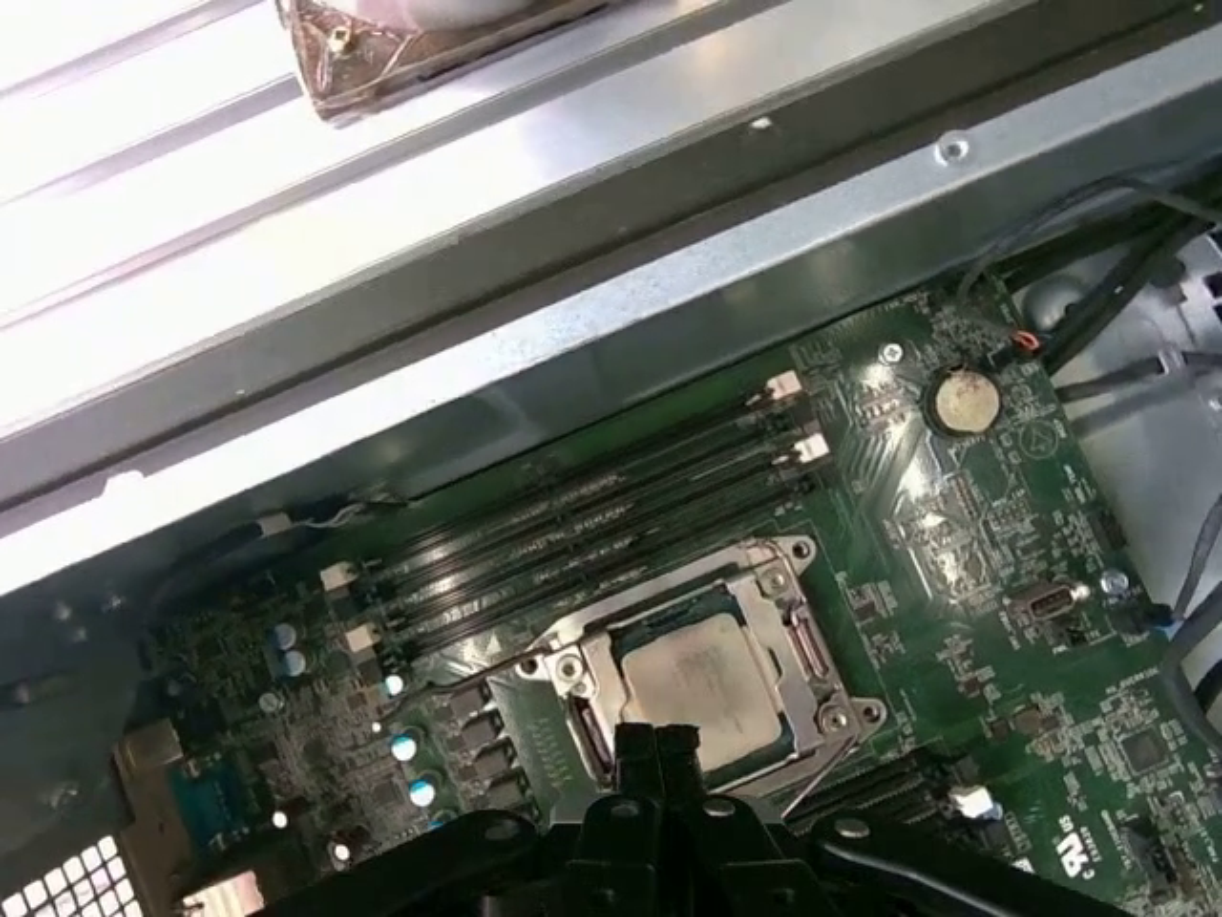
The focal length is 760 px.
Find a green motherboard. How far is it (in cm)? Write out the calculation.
Location: (440, 663)
Endpoints: (277, 564), (1143, 605)
Size in the image = sqrt((1143 - 277)**2 + (605 - 564)**2) = 867 px
Real size ~ 27.8 cm
Depth = focal length * real size / size in the image = 760 * 27.8 / 867 = 24.4 cm
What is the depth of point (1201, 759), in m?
0.235
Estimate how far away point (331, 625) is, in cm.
24.4
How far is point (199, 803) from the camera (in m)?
0.234
